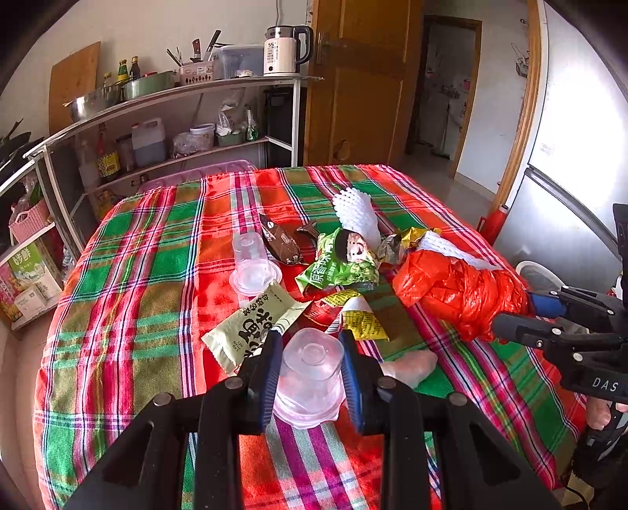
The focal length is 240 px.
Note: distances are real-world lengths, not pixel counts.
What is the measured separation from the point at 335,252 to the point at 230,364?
11.5 cm

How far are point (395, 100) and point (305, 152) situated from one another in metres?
0.702

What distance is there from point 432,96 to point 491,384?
3.640 metres

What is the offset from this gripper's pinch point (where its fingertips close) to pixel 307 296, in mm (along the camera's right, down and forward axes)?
(-4, -16, 69)

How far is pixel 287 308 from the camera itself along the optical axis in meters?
0.189

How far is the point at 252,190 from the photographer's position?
13.23 inches

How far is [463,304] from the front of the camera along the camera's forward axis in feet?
0.443

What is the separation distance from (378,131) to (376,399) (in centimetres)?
151.9

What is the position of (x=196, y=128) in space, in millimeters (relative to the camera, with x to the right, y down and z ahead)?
(-559, -709, 915)

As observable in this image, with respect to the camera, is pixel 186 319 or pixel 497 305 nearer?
pixel 497 305

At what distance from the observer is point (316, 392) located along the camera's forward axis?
0.374 ft

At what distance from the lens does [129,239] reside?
0.249 metres

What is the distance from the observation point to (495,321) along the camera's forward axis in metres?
0.123

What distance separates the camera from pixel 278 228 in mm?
244

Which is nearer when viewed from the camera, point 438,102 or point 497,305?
point 497,305

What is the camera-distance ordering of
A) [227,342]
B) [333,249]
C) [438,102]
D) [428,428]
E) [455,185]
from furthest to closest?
1. [438,102]
2. [455,185]
3. [333,249]
4. [227,342]
5. [428,428]

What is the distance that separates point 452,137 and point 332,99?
2925mm

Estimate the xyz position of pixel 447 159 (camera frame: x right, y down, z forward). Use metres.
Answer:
(1.965, -1.666, 2.816)

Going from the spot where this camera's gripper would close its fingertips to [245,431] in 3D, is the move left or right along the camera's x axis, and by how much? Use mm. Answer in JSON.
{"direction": "left", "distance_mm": 21}

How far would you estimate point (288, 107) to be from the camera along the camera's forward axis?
980mm

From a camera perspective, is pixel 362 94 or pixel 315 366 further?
pixel 362 94

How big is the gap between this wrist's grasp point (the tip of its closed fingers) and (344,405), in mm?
54

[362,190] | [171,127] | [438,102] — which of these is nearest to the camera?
[362,190]

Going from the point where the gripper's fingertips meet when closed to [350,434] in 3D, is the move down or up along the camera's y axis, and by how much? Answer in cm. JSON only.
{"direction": "down", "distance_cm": 6.4}

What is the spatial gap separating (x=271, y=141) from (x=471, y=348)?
4.018 ft

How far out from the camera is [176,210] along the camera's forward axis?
30.3 centimetres

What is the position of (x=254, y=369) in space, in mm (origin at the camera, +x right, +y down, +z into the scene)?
(-22, 37, 87)
